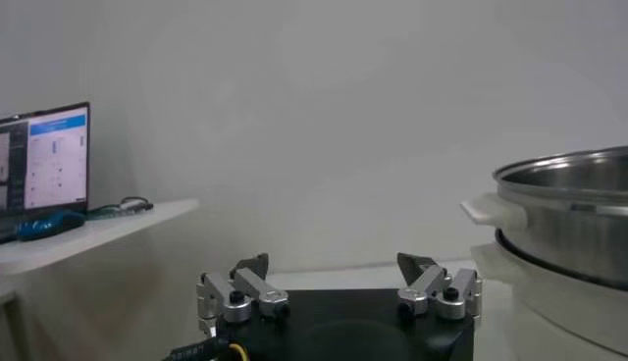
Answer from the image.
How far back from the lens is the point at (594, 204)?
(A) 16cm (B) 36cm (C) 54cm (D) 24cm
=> D
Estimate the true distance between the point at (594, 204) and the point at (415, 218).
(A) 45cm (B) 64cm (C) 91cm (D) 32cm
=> A
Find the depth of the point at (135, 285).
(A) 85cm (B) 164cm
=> A
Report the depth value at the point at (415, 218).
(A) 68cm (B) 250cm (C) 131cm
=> A
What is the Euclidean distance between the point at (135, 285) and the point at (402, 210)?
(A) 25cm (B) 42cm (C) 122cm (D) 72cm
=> D
